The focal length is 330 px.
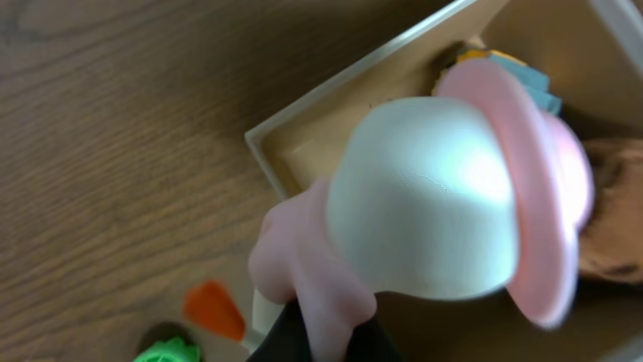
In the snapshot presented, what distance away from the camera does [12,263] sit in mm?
254

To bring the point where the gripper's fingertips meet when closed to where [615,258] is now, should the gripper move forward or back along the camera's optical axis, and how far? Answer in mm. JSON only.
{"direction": "forward", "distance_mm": 57}

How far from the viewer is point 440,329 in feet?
0.800

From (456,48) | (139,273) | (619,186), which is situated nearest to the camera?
(619,186)

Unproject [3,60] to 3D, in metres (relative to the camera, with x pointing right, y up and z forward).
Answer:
(-0.257, 0.097, 0.259)

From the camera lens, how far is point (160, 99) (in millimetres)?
257

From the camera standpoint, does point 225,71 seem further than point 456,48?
Yes

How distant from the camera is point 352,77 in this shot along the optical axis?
0.178 meters

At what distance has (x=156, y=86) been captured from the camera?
25.8 centimetres

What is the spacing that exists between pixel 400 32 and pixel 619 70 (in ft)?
0.473

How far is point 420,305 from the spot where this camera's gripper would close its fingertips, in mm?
179

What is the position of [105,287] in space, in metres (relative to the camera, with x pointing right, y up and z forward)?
(-0.171, -0.082, 0.253)

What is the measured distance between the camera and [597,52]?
162mm

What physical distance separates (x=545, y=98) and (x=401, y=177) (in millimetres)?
157

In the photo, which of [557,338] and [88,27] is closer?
[557,338]

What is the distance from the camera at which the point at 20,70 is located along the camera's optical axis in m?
0.259

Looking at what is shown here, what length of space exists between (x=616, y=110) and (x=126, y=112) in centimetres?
32.3

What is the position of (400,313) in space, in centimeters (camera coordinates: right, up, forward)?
(5.8, -10.0, 24.7)

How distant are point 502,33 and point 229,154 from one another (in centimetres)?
20.8

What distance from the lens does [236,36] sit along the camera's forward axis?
0.258 metres

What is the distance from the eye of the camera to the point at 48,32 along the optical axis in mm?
260

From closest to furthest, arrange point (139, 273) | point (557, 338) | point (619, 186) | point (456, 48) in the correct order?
point (619, 186) < point (557, 338) < point (456, 48) < point (139, 273)

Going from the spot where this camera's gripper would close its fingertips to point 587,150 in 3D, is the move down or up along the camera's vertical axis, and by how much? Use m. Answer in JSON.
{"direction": "up", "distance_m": 0.049}

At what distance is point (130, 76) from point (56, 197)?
11.2cm

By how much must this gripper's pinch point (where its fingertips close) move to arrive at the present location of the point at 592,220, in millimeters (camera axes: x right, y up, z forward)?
(124, 16, 54)

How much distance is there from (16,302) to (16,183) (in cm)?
9.3

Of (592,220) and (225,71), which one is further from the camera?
(225,71)
